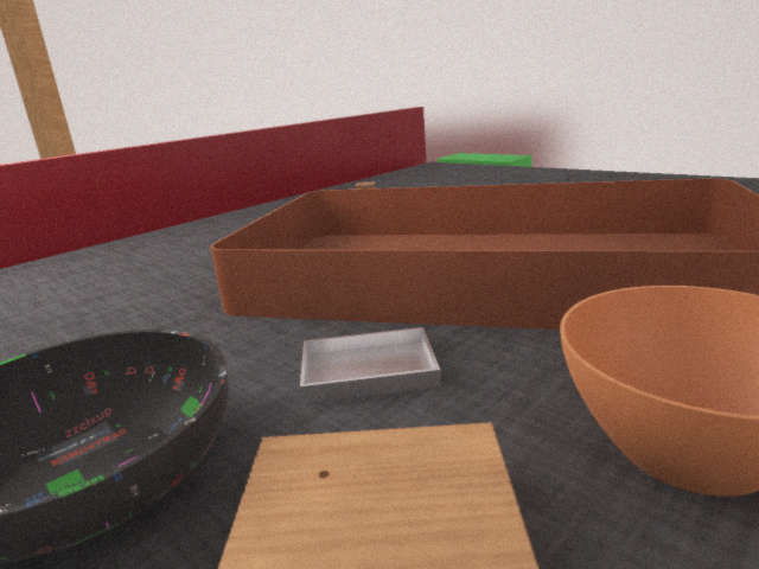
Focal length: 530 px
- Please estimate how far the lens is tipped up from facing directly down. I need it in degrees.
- Roughly 69°.
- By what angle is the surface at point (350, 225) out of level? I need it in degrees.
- Roughly 90°.
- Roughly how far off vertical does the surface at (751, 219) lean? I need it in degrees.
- Roughly 0°.
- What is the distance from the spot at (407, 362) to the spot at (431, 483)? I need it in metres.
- Roughly 0.130 metres.
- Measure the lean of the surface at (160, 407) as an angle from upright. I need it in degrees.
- Roughly 60°.
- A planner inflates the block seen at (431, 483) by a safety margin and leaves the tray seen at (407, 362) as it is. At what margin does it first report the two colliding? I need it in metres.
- Roughly 0.062 metres.
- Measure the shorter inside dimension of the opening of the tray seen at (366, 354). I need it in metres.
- Roughly 0.050 metres.
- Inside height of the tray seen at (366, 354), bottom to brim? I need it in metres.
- Roughly 0.009 metres.
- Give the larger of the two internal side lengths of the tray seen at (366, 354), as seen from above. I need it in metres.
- Roughly 0.071 metres.
